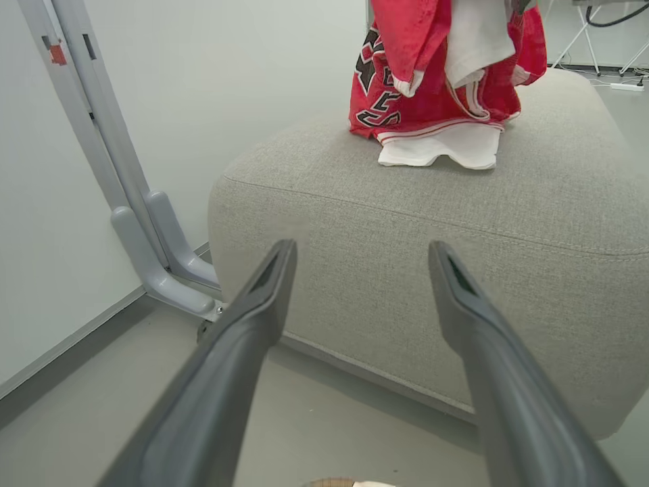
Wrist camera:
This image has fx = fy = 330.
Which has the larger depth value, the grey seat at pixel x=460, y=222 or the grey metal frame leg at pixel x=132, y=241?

The grey metal frame leg.

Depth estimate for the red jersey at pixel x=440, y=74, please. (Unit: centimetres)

It's 33.2 centimetres away.

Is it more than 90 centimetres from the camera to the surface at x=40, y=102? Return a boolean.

False

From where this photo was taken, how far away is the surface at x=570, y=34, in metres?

2.124 metres, roughly.

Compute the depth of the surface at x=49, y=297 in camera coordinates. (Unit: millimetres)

535 millimetres from the camera.

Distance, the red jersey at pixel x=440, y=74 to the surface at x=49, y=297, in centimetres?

I get 63.9 centimetres.

